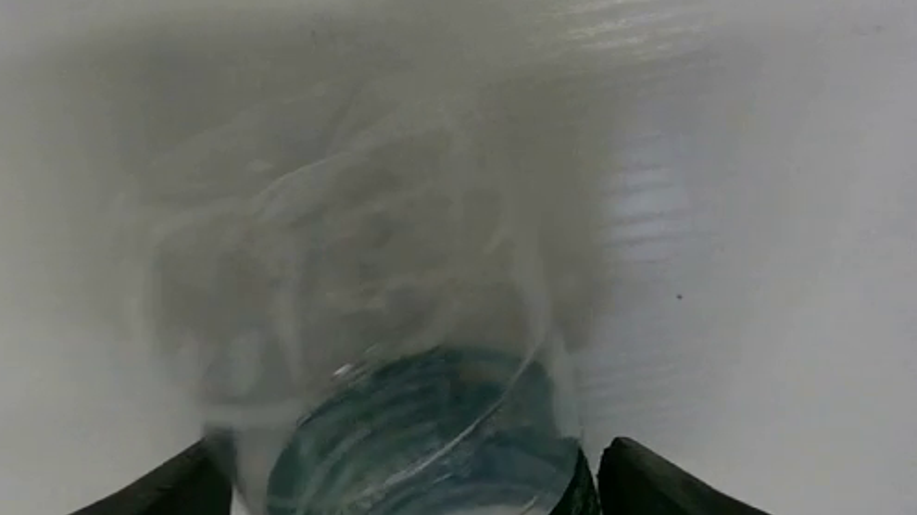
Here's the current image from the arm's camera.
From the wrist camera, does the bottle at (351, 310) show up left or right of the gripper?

Left, I think.

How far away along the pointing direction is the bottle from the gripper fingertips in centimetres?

It's 2.3cm.

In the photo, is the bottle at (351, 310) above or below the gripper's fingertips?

The bottle at (351, 310) appears above the gripper's fingertips in the photo.

